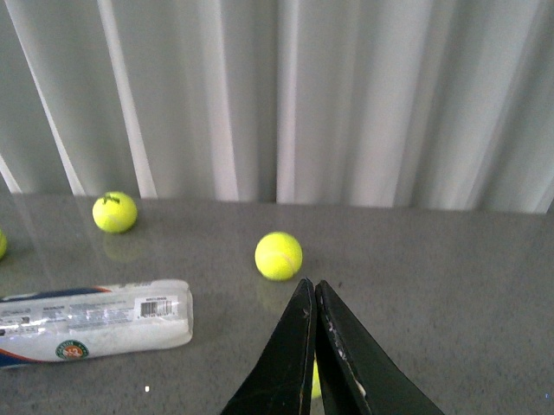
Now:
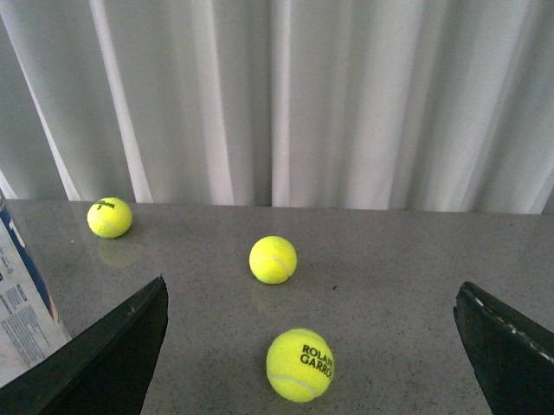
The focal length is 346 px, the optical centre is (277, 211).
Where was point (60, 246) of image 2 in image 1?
[65, 241]
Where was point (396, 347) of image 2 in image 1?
[401, 344]
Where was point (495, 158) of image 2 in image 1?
[501, 157]
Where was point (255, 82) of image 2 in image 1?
[262, 78]
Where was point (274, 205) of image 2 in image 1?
[279, 201]
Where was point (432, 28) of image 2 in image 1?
[441, 25]
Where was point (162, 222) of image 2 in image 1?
[167, 217]
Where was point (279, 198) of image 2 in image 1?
[284, 194]
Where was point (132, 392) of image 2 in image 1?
on the gripper
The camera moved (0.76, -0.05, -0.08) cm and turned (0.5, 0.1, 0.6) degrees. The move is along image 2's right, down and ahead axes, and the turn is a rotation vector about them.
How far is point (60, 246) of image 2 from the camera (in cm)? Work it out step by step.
Same point in image 1: (65, 241)
Lens distortion: small
Corrected for the turn = (65, 241) rotated by (-0.5, -0.1, -0.6) degrees = (64, 246)
Disparity in x = 64 - 60 = 4 px, too small to triangulate
Depth: about 57.8 cm
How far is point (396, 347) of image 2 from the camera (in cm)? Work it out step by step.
Same point in image 1: (401, 344)
Lens distortion: small
Corrected for the turn = (401, 344) rotated by (-0.5, -0.1, -0.6) degrees = (402, 346)
Disparity in x = 402 - 396 = 6 px, too small to triangulate
Depth: about 41.1 cm
